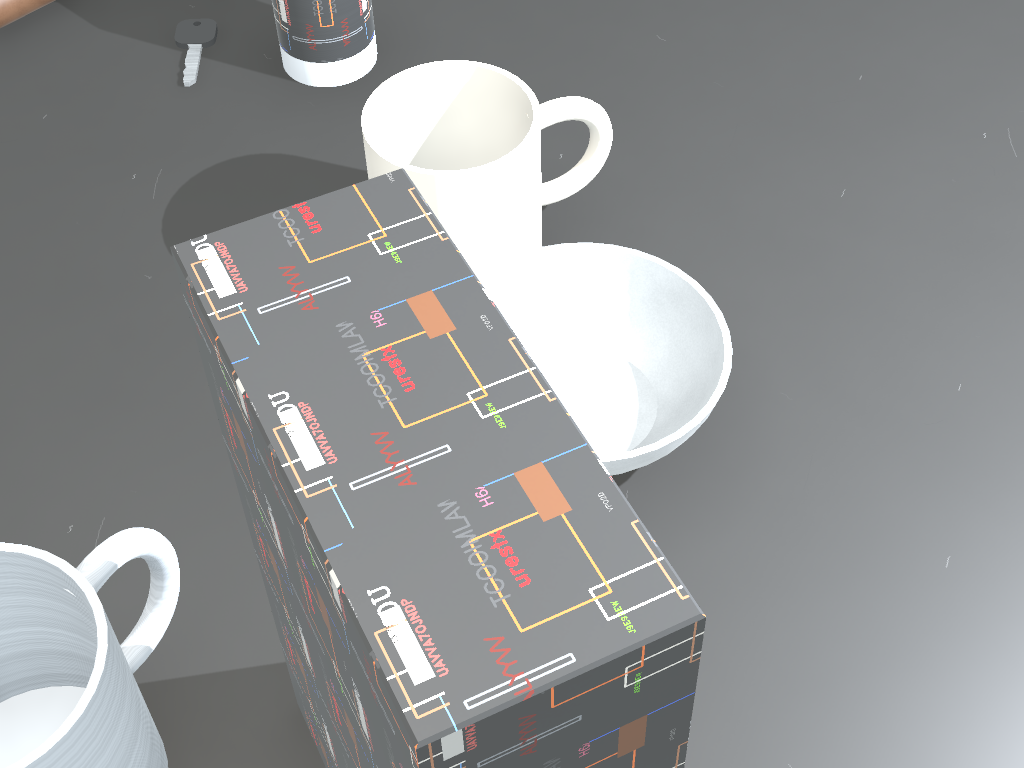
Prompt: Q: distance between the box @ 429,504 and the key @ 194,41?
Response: Approximately 52.9 cm

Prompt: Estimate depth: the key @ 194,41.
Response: Approximately 76.0 cm

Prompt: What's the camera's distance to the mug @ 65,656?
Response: Approximately 50.1 cm

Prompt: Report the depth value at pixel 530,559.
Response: Approximately 28.5 cm

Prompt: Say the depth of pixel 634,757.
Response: Approximately 30.8 cm

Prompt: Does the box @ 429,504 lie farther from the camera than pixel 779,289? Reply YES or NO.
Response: NO

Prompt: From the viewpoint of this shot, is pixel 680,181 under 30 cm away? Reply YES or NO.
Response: NO

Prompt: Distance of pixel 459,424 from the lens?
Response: Approximately 30.7 cm

